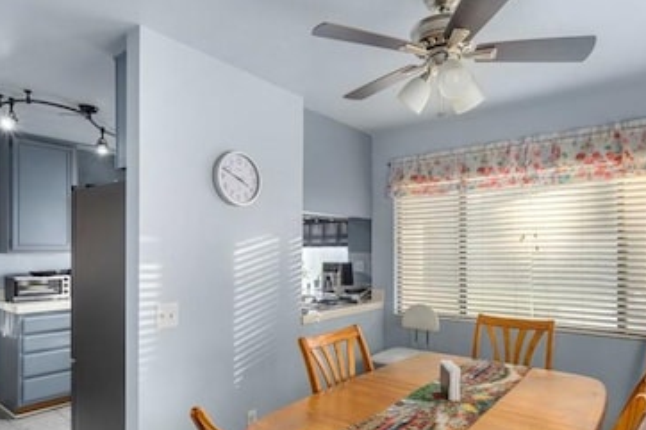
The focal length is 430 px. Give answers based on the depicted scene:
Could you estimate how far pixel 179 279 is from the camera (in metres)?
2.27

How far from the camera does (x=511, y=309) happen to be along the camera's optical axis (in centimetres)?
314

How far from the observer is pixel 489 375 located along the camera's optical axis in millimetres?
1967

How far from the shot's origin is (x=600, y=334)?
2.70m

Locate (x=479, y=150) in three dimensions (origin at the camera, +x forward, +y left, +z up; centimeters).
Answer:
(332, -124, 47)

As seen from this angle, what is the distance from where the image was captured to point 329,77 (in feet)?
9.19

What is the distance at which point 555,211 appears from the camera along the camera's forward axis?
3.00m

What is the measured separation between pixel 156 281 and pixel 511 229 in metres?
2.53

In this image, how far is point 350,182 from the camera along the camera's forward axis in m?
3.79

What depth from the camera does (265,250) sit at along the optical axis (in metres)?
2.77

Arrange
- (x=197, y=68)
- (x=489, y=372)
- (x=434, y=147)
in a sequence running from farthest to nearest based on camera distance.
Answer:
(x=434, y=147) → (x=197, y=68) → (x=489, y=372)

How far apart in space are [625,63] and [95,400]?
11.9ft

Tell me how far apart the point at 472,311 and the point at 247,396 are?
6.22ft

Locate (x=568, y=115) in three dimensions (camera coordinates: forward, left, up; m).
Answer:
(2.96, -1.73, 0.67)

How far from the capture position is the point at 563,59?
5.29 feet

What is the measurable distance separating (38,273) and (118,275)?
248 cm

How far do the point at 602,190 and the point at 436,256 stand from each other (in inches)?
51.6

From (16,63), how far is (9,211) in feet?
6.28

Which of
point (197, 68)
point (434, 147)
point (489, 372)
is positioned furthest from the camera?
point (434, 147)

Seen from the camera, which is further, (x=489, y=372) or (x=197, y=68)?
(x=197, y=68)

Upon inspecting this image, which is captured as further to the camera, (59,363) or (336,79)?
(59,363)

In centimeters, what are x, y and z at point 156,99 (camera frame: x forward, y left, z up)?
(225, 81, 55)
